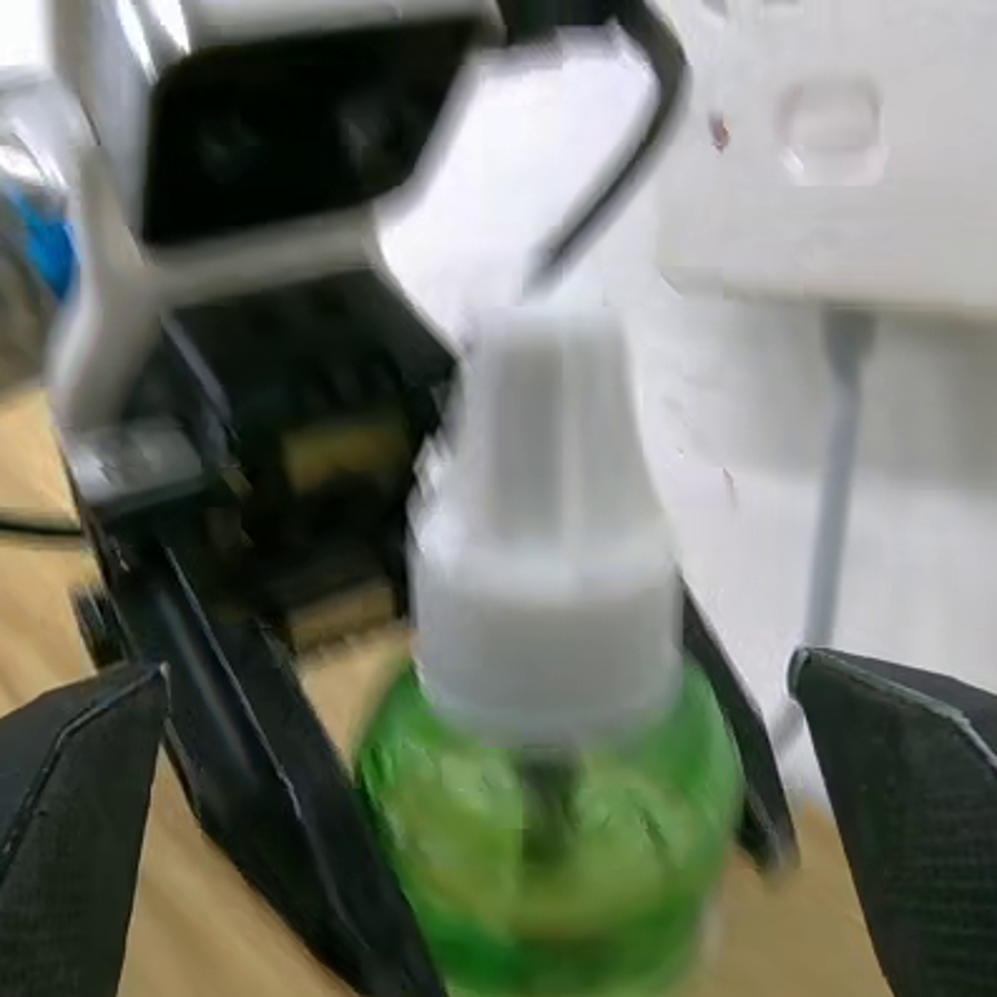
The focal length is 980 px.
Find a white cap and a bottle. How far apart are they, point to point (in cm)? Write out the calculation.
White cap: pixel (543, 551), depth ≈ 9.2 cm
Bottle: pixel (548, 769), depth ≈ 10.1 cm
Gap across the image ≈ 2.2 cm
Depth gap = 10.1 - 9.2 = 0.9 cm
Distance = √(gap across the image² + depth gap²) = √(2.2² + 0.9²) = 2.4 cm
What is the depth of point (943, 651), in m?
0.275
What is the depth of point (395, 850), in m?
0.110
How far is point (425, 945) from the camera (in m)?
0.109
